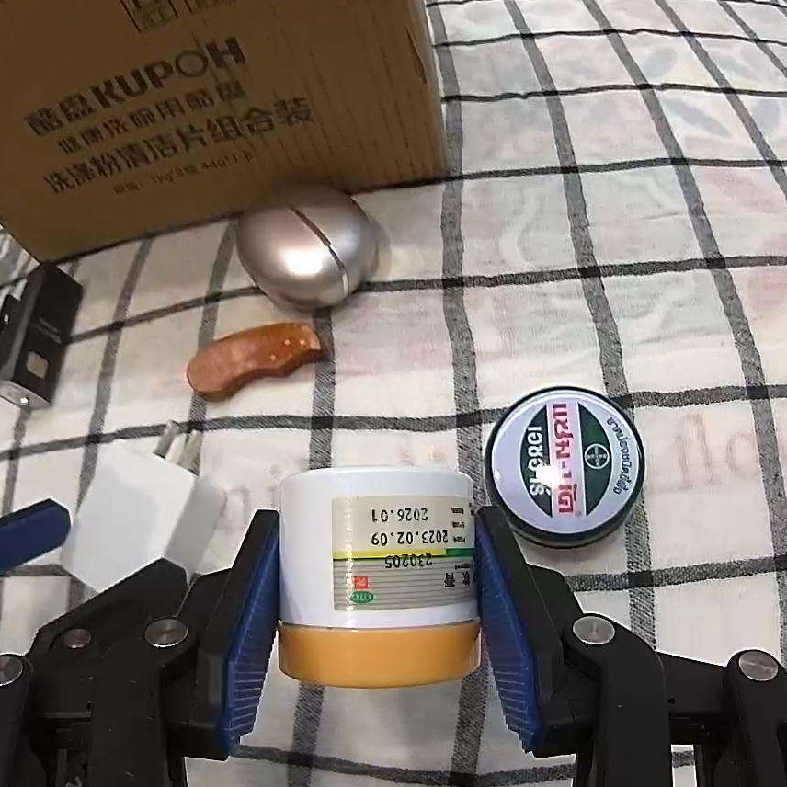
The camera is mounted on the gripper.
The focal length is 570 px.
Q: width check, the white jar located at (x=379, y=598) vs 5.3 centimetres: is it wider
Answer yes or no.
A: No.
Q: What's the camera's distance to the checked cloth located at (x=726, y=199)? Roughly is fine. Write numbers in words.
A: Twenty centimetres.
Q: I'd like the distance from the camera to the cardboard box located at (x=216, y=38). Roughly is fine. Write numbers in words.
A: Seventeen centimetres.
Q: How far is the cardboard box located at (x=216, y=38) from the checked cloth located at (x=726, y=199)? Roughly is fine. Write numbers in words.
A: Twenty-one centimetres.
